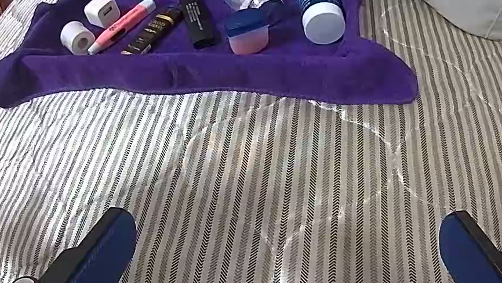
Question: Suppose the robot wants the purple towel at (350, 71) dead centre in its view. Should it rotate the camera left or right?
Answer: right

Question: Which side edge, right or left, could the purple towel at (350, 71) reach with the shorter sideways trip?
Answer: right

